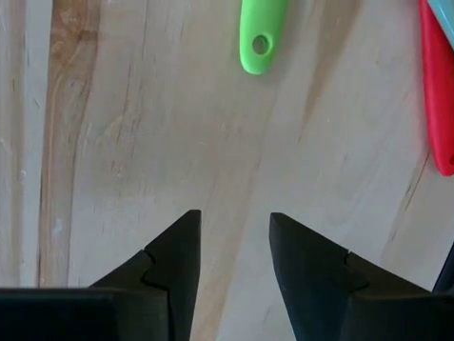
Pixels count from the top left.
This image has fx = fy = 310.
Name the side of the green handle @ column 260, row 38 where the red handle @ column 442, row 95 is, left or right.

right

If the picture were rotated 90 degrees clockwise, would the green handle @ column 260, row 38 appear below or above the red handle @ column 442, row 95?

above

